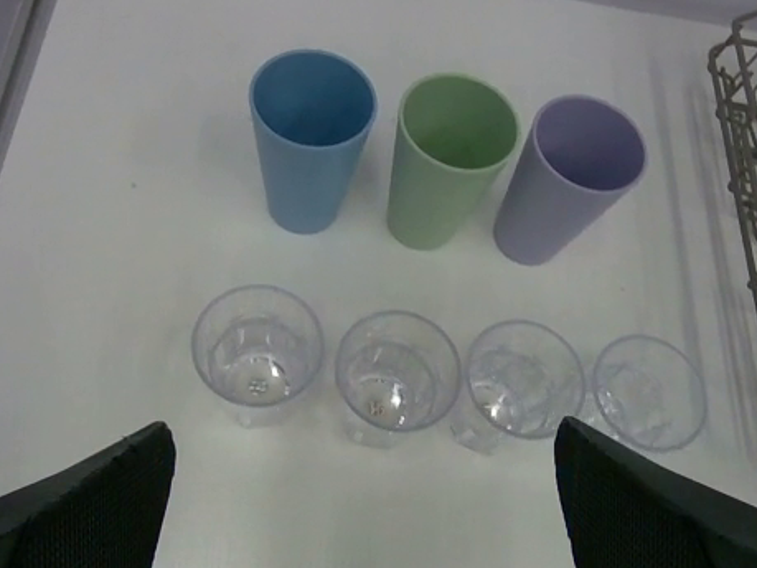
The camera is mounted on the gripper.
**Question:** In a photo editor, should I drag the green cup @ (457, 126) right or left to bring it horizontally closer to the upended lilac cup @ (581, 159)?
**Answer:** right

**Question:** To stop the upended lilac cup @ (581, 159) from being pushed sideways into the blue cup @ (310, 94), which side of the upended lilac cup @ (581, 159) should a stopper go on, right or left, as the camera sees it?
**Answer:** left

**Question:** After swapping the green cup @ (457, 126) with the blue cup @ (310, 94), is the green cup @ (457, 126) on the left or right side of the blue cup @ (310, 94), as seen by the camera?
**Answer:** left

